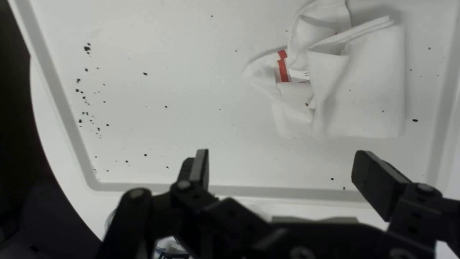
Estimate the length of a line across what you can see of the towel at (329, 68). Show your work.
True size ≈ 21.3 cm
Edges: (244, 69), (403, 68)
Size in pixels = √((403 − 244)² + (69 − 68)²) = 159 px
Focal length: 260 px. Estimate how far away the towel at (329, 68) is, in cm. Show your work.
Distance from the camera = focal length × true size ÷ size in pixels = 260 × 21.3 ÷ 159 = 34.8 cm
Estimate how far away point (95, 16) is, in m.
0.421
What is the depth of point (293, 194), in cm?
46.7
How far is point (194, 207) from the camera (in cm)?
10.1
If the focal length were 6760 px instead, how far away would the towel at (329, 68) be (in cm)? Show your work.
Distance from the camera = focal length × true size ÷ size in pixels = 6760 × 21.3 ÷ 159 = 905.6 cm
